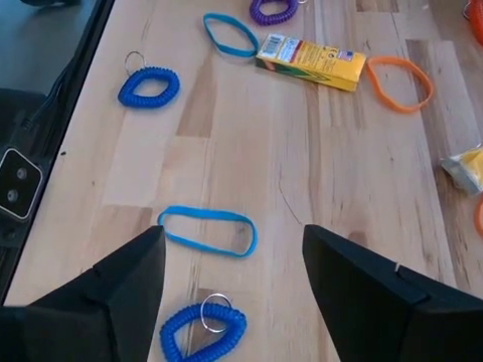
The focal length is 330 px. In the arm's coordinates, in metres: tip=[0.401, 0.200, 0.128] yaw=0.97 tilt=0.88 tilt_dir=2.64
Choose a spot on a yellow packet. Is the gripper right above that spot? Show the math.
Yellow packet: pixel (479, 167)
Going straight down, the gripper lands at: (248, 302)
Error right in the picture: about 0.173 m
Error up in the picture: about 0.087 m
Picture right, in the arm's axes = (cos(yaw), sin(yaw)) = (cos(0.97), sin(0.97)) = (0.565, 0.825)
Picture up, in the arm's axes = (-sin(yaw), cos(yaw)) = (-0.825, 0.565)
Move = error right * picture right + error up * picture up = 0.173 * (0.565, 0.825) + 0.087 * (-0.825, 0.565) = (0.026, 0.192) m
New position = tip + move = (0.401, 0.200) + (0.026, 0.192) = (0.427, 0.392) m
Distance to move = sqrt(0.026^2 + 0.192^2) = 0.194 m
Lined up (within 0.02 m)? 0.194 >= 0.02, so no
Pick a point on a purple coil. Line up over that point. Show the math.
Purple coil: pixel (265, 19)
Going straight down, the gripper lands at: (248, 302)
Error right in the picture: about 0.034 m
Error up in the picture: about 0.276 m
Picture right, in the arm's axes = (cos(yaw), sin(yaw)) = (cos(0.97), sin(0.97)) = (0.565, 0.825)
Picture up, in the arm's axes = (-sin(yaw), cos(yaw)) = (-0.825, 0.565)
Move = error right * picture right + error up * picture up = 0.034 * (0.565, 0.825) + 0.276 * (-0.825, 0.565) = (-0.208, 0.184) m
New position = tip + move = (0.401, 0.200) + (-0.208, 0.184) = (0.193, 0.384) m
Distance to move = sqrt((-0.208)^2 + 0.184^2) = 0.278 m
Lined up before moving (within 0.02 m)? 0.278 >= 0.02, so no
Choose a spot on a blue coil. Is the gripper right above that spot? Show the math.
Blue coil: pixel (135, 101)
Going straight down, the gripper lands at: (248, 302)
Error right in the picture: about -0.093 m
Error up in the picture: about 0.174 m
Picture right, in the arm's axes = (cos(yaw), sin(yaw)) = (cos(0.97), sin(0.97)) = (0.565, 0.825)
Picture up, in the arm's axes = (-sin(yaw), cos(yaw)) = (-0.825, 0.565)
Move = error right * picture right + error up * picture up = -0.093 * (0.565, 0.825) + 0.174 * (-0.825, 0.565) = (-0.196, 0.022) m
New position = tip + move = (0.401, 0.200) + (-0.196, 0.022) = (0.205, 0.222) m
Distance to move = sqrt((-0.196)^2 + 0.022^2) = 0.197 m
Lined up (within 0.02 m)? 0.197 >= 0.02, so no
